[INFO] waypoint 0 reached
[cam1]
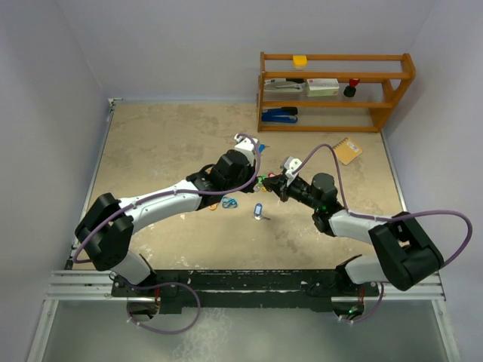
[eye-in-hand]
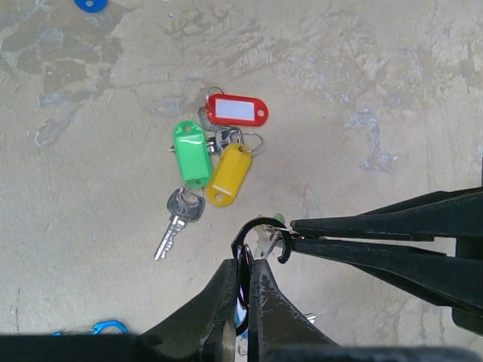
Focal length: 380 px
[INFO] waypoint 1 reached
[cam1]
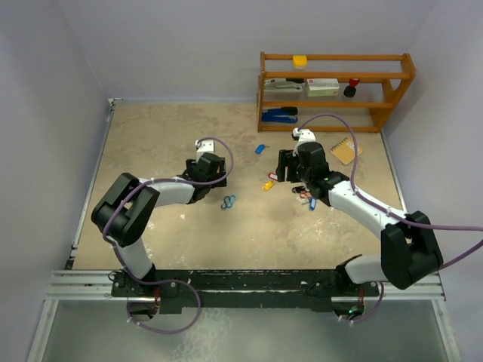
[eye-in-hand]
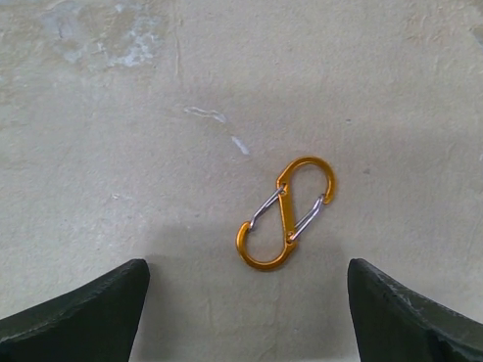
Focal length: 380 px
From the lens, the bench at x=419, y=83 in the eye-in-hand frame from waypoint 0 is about 339 mm away.
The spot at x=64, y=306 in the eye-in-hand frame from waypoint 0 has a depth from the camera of 245 mm.
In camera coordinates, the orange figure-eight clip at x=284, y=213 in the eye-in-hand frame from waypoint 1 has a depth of 154 mm.
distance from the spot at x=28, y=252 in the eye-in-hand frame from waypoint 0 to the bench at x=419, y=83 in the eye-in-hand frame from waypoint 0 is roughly 338 mm
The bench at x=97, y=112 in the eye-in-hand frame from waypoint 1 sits 159 mm from the camera.
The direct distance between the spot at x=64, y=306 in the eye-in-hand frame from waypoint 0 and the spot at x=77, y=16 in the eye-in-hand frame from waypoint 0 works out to 197 mm.
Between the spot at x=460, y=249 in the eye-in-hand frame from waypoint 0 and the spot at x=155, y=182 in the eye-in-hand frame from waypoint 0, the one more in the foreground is the spot at x=460, y=249 in the eye-in-hand frame from waypoint 0.
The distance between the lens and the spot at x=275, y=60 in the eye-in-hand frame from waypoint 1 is 161 mm.
